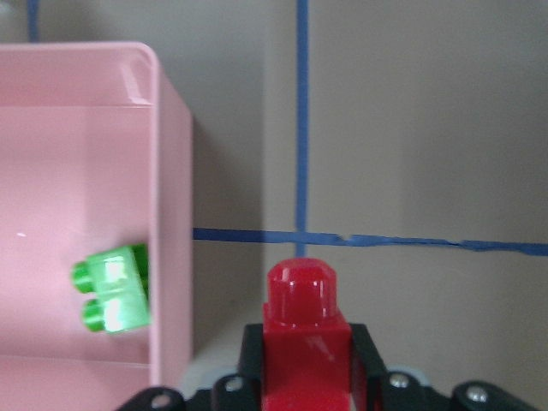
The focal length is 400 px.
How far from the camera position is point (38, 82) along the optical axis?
30.1 centimetres

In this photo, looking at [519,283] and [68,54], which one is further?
[519,283]

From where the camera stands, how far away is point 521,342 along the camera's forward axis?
0.315 meters

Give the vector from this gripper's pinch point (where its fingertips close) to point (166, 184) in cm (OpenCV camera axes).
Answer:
(-8.5, -7.2, 10.6)

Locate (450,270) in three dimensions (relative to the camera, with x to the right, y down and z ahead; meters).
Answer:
(0.141, 0.052, 0.321)

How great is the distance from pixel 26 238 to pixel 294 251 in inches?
9.30

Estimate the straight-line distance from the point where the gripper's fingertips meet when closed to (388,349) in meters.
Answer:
0.191

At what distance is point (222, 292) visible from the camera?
33.6 centimetres

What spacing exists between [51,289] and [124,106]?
0.563 feet

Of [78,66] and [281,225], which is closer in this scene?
[78,66]

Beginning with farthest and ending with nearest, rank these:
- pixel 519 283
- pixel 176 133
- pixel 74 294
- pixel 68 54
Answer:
pixel 74 294 > pixel 519 283 > pixel 176 133 > pixel 68 54

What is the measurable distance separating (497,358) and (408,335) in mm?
72

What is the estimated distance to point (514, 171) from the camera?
0.319 meters

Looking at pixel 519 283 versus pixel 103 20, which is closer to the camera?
pixel 519 283

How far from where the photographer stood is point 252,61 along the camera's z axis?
338mm

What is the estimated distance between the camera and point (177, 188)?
0.294 metres

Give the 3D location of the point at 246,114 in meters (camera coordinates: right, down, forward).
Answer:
(-0.025, -0.077, 0.337)

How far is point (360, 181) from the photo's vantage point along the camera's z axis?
328 millimetres

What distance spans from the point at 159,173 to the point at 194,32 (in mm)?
158

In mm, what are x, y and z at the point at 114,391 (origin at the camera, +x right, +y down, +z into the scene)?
(-120, 139, 296)

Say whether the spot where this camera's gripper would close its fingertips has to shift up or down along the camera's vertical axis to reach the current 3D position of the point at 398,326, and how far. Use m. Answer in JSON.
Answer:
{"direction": "down", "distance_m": 0.041}

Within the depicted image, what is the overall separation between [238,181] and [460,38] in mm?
217

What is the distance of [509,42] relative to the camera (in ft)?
1.054

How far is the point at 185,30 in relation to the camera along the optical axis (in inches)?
13.51

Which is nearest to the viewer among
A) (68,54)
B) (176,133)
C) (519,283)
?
(68,54)

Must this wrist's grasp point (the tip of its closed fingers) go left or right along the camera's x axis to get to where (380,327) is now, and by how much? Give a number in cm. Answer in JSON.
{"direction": "right", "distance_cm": 7.4}

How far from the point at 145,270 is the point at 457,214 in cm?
25.5
